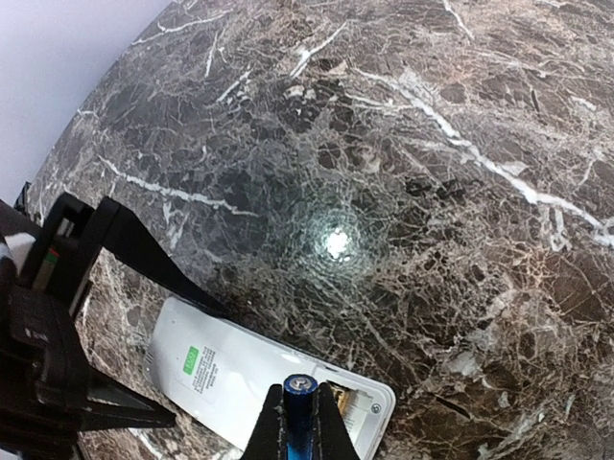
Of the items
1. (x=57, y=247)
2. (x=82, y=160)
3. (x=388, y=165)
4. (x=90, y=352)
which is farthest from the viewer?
(x=82, y=160)

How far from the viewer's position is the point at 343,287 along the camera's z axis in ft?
0.509

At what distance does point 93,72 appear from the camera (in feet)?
1.647

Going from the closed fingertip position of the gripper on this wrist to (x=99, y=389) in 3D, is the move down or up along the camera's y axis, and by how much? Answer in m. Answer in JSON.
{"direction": "down", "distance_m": 0.038}

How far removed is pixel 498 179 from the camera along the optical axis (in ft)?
0.455

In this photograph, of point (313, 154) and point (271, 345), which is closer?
point (271, 345)

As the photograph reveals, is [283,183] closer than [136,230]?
No

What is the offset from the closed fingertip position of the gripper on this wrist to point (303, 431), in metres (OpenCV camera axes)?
(0.001, 0.011, -0.004)

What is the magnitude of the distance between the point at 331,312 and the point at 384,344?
0.030 m

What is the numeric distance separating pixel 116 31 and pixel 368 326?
0.669 meters

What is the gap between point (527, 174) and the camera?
0.132 metres

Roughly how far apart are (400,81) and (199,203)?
0.158 metres

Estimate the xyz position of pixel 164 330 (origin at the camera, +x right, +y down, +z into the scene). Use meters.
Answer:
(-0.080, 0.060, 0.180)

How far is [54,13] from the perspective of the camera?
1.301 feet

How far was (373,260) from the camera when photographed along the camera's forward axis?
6.05 inches

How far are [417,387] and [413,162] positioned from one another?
110 millimetres

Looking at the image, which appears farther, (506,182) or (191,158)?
(191,158)

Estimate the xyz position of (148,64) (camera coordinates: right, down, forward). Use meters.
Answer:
(-0.211, -0.235, 0.392)

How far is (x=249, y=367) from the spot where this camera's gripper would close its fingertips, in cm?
5.8

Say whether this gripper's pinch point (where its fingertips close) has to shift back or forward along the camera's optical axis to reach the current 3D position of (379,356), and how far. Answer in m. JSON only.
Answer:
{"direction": "forward", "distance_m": 0.042}

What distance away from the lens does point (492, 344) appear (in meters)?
0.115

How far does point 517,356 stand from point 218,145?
23.1cm

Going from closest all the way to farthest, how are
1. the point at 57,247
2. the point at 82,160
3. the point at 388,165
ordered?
the point at 57,247
the point at 388,165
the point at 82,160

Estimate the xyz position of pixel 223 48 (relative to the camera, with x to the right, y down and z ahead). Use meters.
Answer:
(-0.079, -0.192, 0.303)

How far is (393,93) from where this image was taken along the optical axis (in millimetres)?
185

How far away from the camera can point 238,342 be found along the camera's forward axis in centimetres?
15.2

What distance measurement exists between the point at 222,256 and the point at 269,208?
41 millimetres
